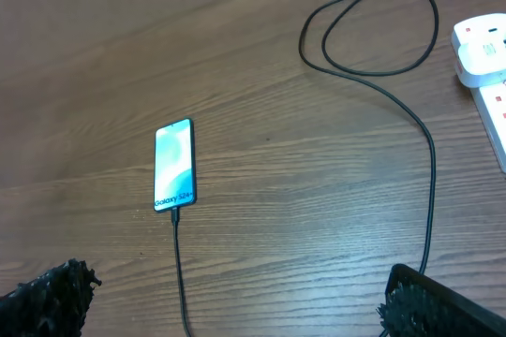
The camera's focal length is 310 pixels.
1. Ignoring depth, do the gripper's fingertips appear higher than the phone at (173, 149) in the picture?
No.
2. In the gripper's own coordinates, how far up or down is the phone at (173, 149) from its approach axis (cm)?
12 centimetres down.
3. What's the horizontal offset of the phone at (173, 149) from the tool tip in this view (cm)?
12 centimetres to the left.
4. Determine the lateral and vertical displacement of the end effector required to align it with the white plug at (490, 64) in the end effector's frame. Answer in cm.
27 centimetres to the right and 4 centimetres up.
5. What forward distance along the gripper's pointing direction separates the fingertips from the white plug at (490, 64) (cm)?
27 centimetres.
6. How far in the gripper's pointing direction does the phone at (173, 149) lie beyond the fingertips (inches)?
16 inches.
